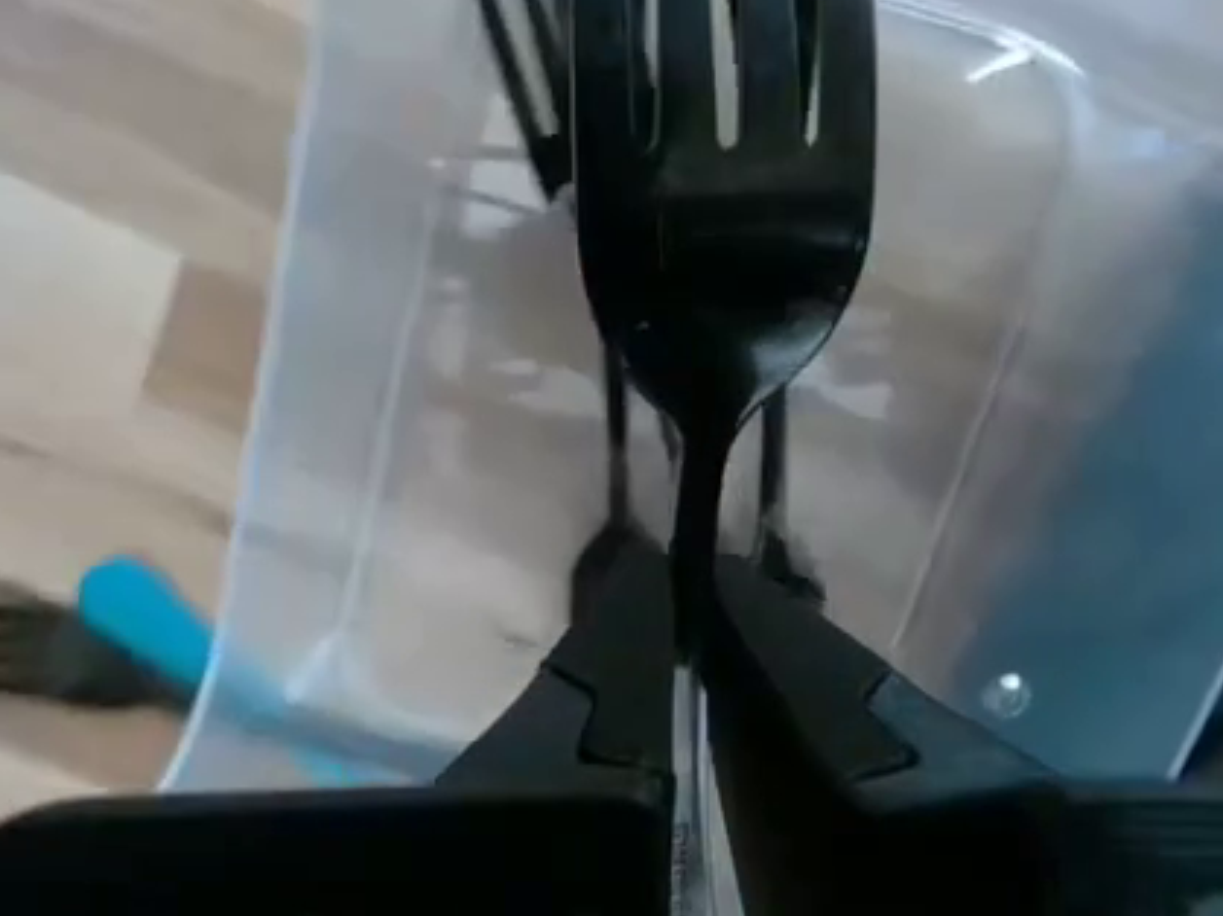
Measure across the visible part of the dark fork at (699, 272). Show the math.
Real size: about 2.7 cm
Edges: (582, 272), (859, 272)
Size in pixels = 859 - 582 = 277 px
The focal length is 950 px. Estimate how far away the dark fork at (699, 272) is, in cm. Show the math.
Distance from the camera = focal length * real size / size in pixels = 950 * 2.7 / 277 = 9.3 cm
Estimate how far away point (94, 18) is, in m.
0.183
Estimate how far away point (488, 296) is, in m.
0.193
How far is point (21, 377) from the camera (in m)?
0.203
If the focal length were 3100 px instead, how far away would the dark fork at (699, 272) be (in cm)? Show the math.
Distance from the camera = focal length * real size / size in pixels = 3100 * 2.7 / 277 = 30.2 cm
